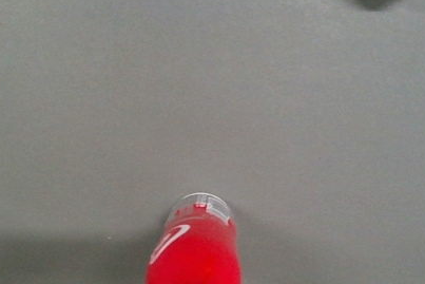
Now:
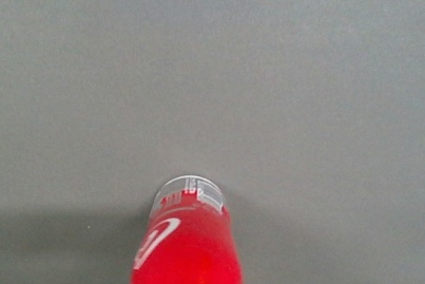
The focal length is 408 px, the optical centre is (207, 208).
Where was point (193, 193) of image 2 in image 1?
[203, 207]
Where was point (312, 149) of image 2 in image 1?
[310, 172]
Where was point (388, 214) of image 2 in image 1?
[378, 232]
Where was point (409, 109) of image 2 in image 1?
[396, 138]
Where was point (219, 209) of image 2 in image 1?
[226, 221]
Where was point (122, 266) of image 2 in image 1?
[137, 275]
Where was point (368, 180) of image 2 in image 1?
[360, 200]
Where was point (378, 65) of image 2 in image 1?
[367, 100]
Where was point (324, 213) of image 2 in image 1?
[320, 230]
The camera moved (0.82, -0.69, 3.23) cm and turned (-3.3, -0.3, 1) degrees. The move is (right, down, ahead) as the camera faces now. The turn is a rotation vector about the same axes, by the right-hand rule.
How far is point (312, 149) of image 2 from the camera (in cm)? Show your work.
Same point in image 1: (310, 172)
Lens distortion: small
Without the rotation = (310, 172) rotated by (3.3, 0.3, -1) degrees = (312, 146)
Parallax in y = 146 - 149 = -3 px, too small to triangulate
Estimated depth: about 27.8 cm
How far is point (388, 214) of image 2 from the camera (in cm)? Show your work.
Same point in image 1: (378, 232)
Lens distortion: small
Without the rotation = (378, 232) rotated by (3.3, 0.3, -1) degrees = (380, 205)
Parallax in y = 205 - 214 = -9 px, too small to triangulate
Estimated depth: about 29.4 cm
